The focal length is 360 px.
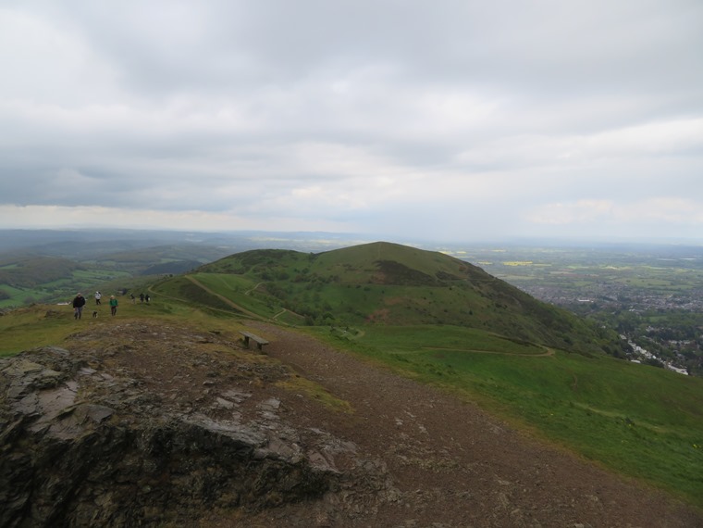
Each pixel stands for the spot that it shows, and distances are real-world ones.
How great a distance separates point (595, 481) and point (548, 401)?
14528 mm

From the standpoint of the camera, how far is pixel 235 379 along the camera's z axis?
19.7 meters

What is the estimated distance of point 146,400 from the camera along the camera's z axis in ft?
49.0

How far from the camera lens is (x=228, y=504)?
1258 cm

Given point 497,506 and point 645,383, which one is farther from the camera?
point 645,383

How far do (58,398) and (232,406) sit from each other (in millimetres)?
6412

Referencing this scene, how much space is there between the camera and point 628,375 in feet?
191

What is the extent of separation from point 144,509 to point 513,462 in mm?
15902

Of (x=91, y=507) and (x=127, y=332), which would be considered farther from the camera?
(x=127, y=332)

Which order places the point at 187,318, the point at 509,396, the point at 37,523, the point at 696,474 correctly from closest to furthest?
the point at 37,523
the point at 696,474
the point at 509,396
the point at 187,318

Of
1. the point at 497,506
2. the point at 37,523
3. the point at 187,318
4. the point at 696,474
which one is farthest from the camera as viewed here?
the point at 187,318

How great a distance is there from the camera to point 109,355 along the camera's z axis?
62.8 feet

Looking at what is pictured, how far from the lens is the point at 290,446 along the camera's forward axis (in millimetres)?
14789

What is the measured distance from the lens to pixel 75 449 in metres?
11.9

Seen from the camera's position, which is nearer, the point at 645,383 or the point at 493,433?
the point at 493,433

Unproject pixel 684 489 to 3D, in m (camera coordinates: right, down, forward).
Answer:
(16.46, 11.11, 17.94)

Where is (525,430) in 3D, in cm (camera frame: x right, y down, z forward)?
(1046, 996, 2181)

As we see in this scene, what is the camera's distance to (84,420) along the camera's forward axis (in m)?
12.8

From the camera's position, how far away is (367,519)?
1298 cm

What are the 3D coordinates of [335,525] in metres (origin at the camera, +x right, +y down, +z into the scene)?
(-0.56, 9.02, 12.55)

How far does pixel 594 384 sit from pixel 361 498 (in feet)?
177

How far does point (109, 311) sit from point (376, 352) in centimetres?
2700

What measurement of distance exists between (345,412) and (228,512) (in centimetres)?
810
